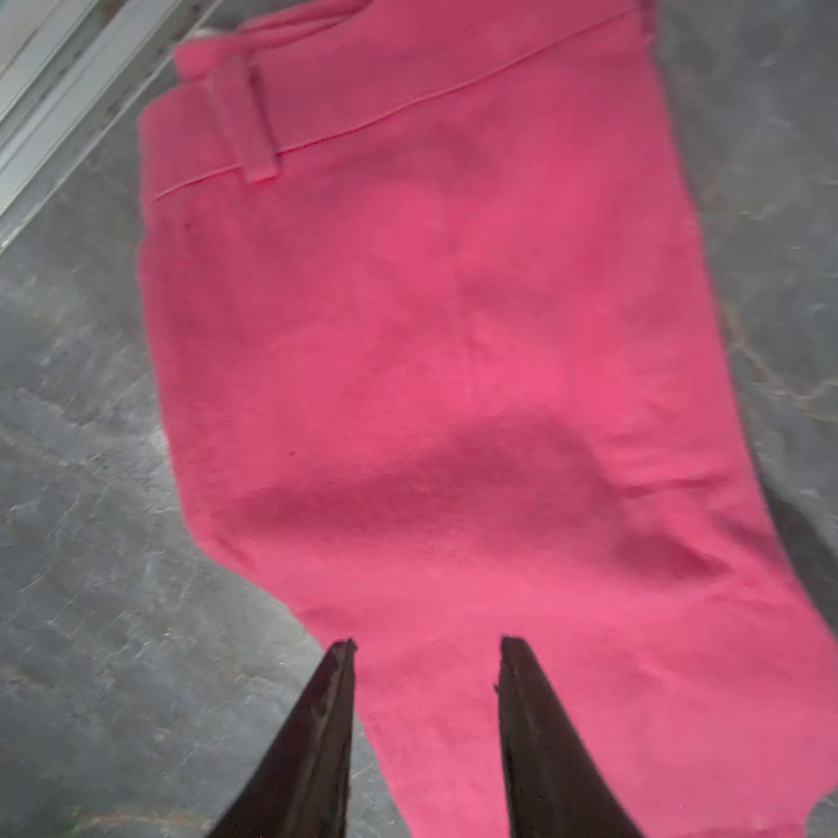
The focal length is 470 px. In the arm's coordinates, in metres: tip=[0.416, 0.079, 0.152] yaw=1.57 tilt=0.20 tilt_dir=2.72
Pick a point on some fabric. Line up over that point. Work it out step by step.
Fabric: at (453, 426)
Spot straight below the gripper: (405, 454)
Error right in the image ≈ 0.021 m
Error up in the image ≈ 0.010 m
Image right, in the arm's axes = (cos(yaw), sin(yaw)) = (cos(1.57), sin(1.57)) = (0.001, 1.000)
Image up, in the arm's axes = (-sin(yaw), cos(yaw)) = (-1.000, 0.001)
Move = error right × image right + error up × image up = 0.021 × (0.001, 1.000) + 0.010 × (-1.000, 0.001) = (-0.010, 0.021) m
Target = tip + move = (0.416, 0.079) + (-0.010, 0.021) = (0.406, 0.100) m
Distance to move = √((-0.010)² + 0.021²) = 0.023 m
Lined up before moving (within 0.02 m)? 0.023 ≥ 0.02, so no
